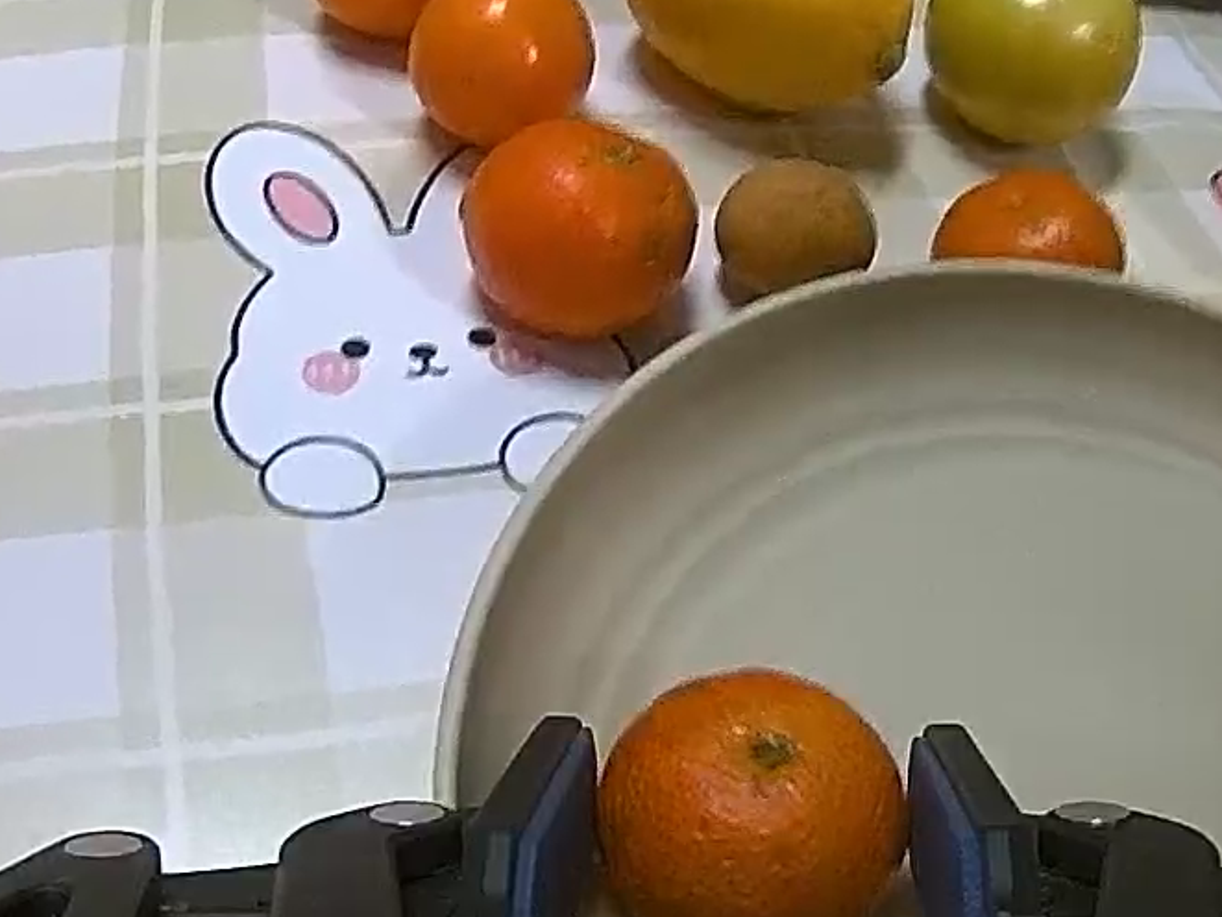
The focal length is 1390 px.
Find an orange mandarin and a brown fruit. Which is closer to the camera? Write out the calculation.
Orange mandarin: at (755, 812), depth ≈ 13.3 cm
Brown fruit: at (795, 230), depth ≈ 22.3 cm
Depths: 13.3 < 22.3
Closer to the camera: orange mandarin
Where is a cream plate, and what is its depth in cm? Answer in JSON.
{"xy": [958, 433], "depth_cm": 21.4}
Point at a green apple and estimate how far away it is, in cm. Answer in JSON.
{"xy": [1032, 39], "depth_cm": 25.7}
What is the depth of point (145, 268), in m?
0.212
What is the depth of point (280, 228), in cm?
22.4
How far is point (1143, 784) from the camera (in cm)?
18.4
